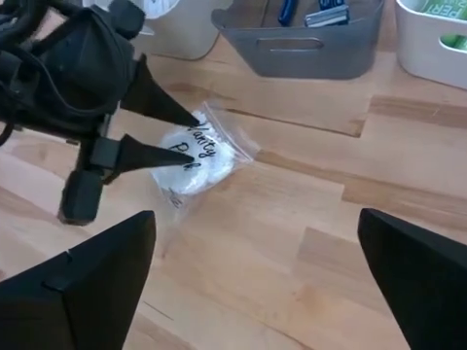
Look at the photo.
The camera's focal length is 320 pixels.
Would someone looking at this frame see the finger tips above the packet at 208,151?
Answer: No.
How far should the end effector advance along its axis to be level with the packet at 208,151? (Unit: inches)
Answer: 8 inches.
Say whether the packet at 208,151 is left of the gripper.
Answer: Yes.
